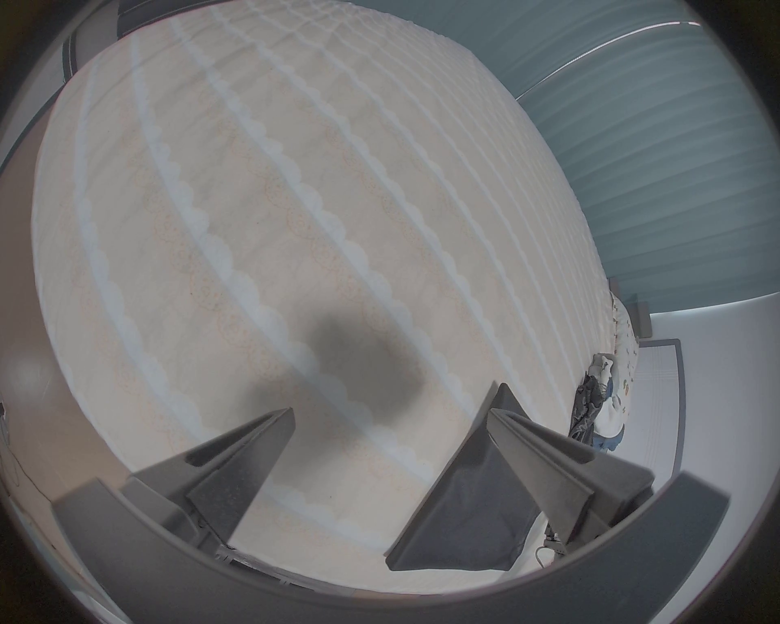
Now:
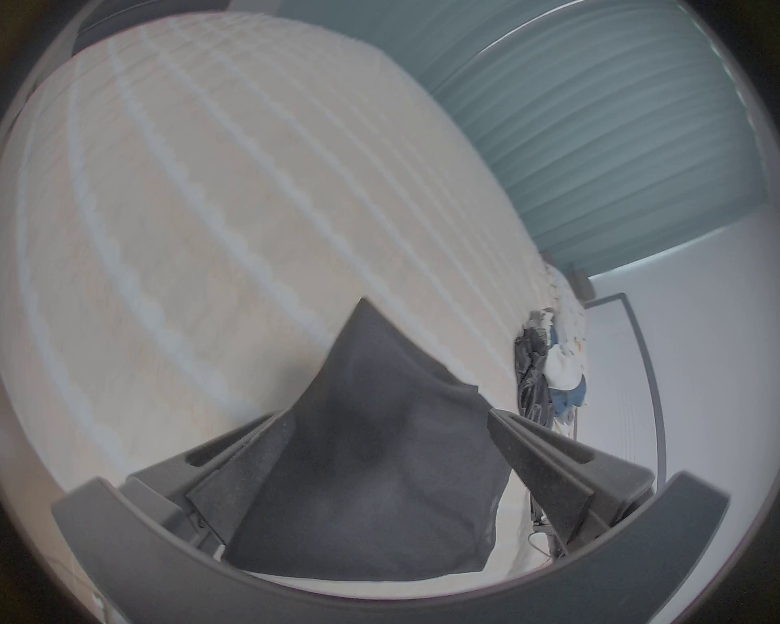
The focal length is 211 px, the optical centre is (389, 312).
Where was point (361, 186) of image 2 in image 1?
[498, 261]
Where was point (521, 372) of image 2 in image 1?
[576, 418]
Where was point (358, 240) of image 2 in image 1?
[497, 324]
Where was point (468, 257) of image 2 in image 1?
[559, 315]
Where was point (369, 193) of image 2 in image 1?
[503, 268]
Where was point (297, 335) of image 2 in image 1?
[459, 415]
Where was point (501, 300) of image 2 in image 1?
[574, 351]
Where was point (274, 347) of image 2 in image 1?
[445, 427]
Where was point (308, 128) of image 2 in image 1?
[454, 189]
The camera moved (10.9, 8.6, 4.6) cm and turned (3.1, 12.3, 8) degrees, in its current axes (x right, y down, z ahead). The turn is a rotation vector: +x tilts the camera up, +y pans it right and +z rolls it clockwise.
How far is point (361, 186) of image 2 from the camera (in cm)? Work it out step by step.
In image 1: (498, 261)
Lens distortion: too large to triangulate
Estimated depth: about 23.2 cm
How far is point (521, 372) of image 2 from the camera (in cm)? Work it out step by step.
In image 1: (576, 418)
Lens distortion: too large to triangulate
Estimated depth: about 37.8 cm
